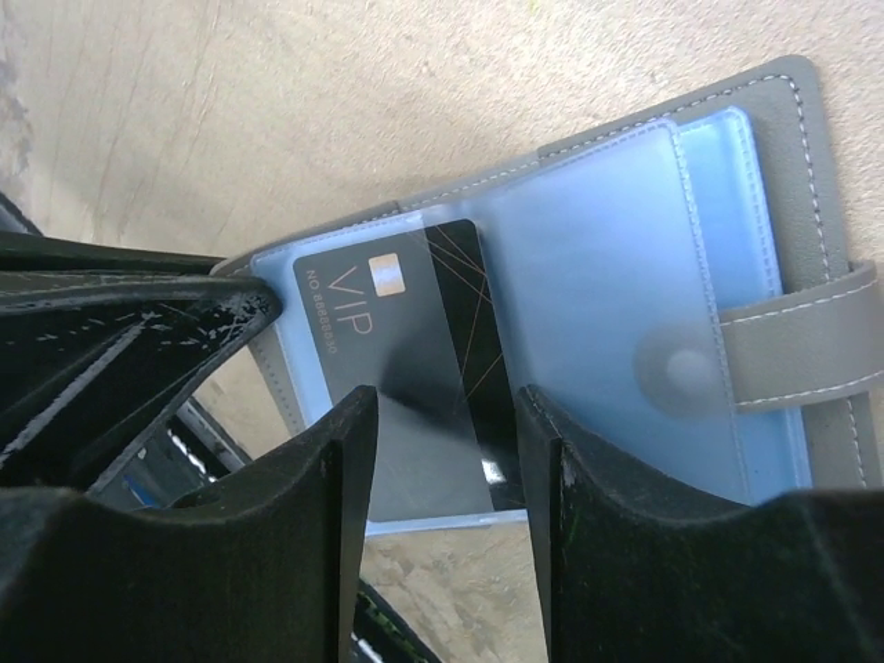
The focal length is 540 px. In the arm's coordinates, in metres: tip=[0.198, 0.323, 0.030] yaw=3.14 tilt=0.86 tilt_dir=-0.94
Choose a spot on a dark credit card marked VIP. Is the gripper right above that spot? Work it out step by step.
Dark credit card marked VIP: at (394, 332)
Spot straight below the gripper: (450, 394)
Offset right in the picture ≈ -0.016 m
Offset up in the picture ≈ 0.017 m
Picture right, in the arm's axes = (cos(yaw), sin(yaw)) = (cos(3.14), sin(3.14)) = (-1.000, 0.002)
Picture up, in the arm's axes = (-sin(yaw), cos(yaw)) = (-0.002, -1.000)
Move = offset right × picture right + offset up × picture up = -0.016 × (-1.000, 0.002) + 0.017 × (-0.002, -1.000) = (0.016, -0.017) m
New position = tip + move = (0.198, 0.323) + (0.016, -0.017) = (0.214, 0.306) m
Length of the move = √(0.016² + (-0.017)²) = 0.023 m
Lined up (within 0.02 m)? 0.023 ≥ 0.02, so no
